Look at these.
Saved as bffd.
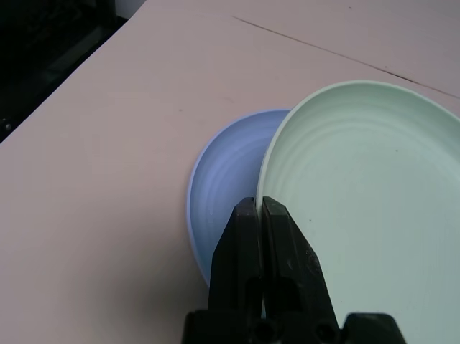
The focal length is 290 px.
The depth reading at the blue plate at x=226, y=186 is 208 mm.
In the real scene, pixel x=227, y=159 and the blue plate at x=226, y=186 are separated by 22 mm, point to point.
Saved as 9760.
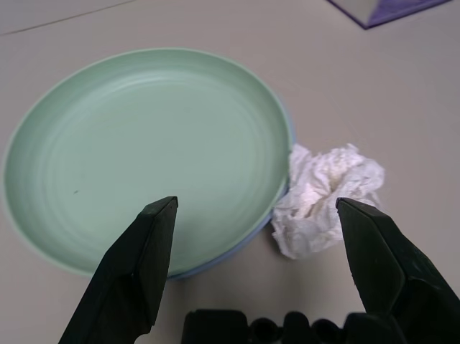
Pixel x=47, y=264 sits 185 mm from the camera.
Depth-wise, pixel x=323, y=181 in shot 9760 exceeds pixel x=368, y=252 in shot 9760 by 71 mm.
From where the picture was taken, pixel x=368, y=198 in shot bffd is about 155 mm away.
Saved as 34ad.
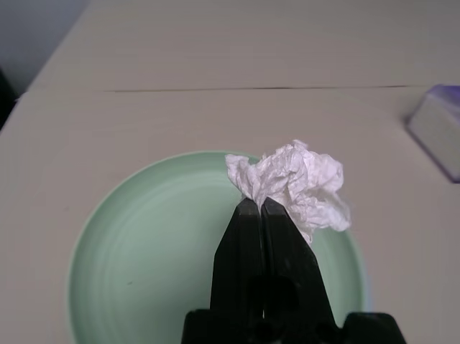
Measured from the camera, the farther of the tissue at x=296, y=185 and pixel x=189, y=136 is pixel x=189, y=136.
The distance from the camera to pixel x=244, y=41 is 500 mm.
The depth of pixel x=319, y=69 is 438 mm.
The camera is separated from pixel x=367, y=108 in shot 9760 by 239 mm.
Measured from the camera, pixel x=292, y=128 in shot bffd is 145 mm away.
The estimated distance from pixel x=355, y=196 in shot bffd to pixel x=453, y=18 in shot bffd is 575 mm.
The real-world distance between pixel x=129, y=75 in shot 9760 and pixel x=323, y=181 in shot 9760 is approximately 190 mm.
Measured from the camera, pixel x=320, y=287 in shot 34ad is 75 mm away.
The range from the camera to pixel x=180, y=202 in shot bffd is 202 mm.
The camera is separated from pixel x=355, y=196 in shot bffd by 154 mm.
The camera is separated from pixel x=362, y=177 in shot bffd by 158 mm.
